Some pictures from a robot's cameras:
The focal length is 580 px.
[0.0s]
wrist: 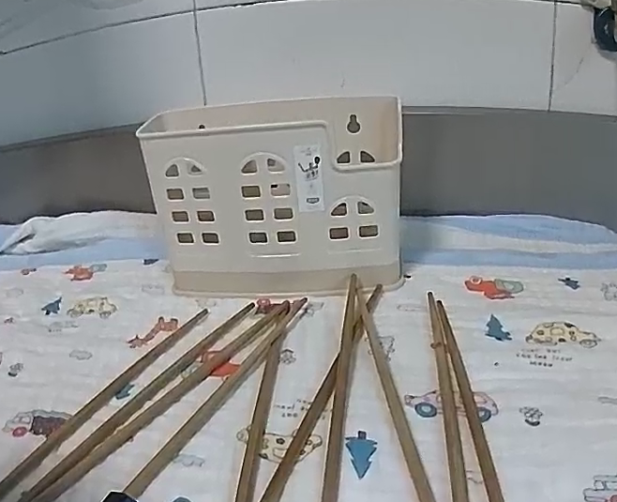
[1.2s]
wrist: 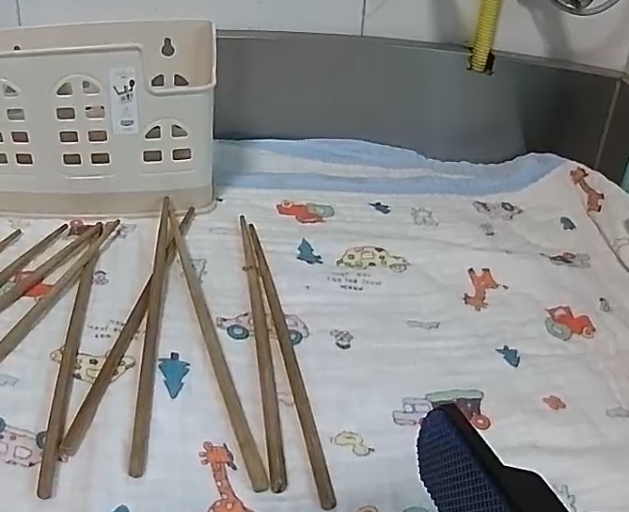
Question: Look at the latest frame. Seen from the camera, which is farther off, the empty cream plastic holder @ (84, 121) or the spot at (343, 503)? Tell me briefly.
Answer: The empty cream plastic holder @ (84, 121), I'd say.

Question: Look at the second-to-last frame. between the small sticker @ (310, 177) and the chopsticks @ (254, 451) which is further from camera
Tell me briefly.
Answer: The small sticker is further away.

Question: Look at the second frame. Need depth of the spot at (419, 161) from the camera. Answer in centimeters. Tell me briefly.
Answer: That's 57.4 centimetres.

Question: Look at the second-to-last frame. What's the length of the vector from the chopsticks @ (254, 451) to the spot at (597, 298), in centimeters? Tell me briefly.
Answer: Best guess: 29.2 centimetres.

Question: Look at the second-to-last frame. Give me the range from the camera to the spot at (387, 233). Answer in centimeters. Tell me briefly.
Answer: It's roughly 43.8 centimetres from the lens.

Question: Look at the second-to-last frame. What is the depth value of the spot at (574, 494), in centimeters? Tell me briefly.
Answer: It's 26.1 centimetres away.

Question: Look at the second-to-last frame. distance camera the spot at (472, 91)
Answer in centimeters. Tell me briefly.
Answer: Roughly 51.4 centimetres from the viewpoint.

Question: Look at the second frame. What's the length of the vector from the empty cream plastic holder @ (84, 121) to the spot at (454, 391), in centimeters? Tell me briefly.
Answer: They're about 31.1 centimetres apart.

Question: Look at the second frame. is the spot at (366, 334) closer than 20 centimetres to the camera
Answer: No

